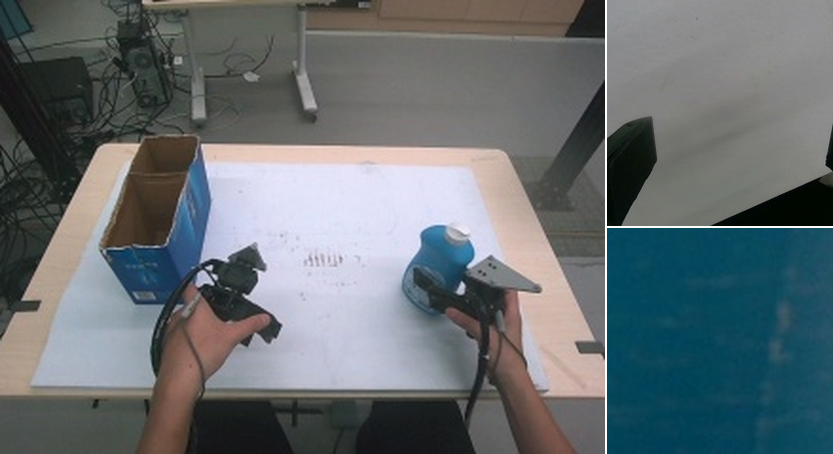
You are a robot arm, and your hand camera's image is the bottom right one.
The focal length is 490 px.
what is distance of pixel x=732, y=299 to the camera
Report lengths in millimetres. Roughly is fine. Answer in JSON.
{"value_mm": 40}
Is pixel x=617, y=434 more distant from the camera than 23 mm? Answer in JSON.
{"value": true}
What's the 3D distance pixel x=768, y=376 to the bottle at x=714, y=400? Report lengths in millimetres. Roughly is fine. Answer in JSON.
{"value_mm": 5}
